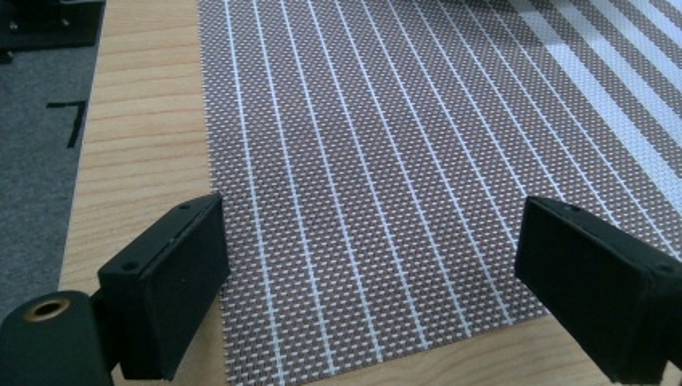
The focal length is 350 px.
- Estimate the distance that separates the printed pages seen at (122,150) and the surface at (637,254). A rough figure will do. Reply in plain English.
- I don't see any printed pages in this image.
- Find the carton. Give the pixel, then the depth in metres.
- No carton in view, so I can't say.
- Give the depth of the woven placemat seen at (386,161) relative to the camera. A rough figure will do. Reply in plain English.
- From the lens, the woven placemat seen at (386,161) is about 0.12 meters away.
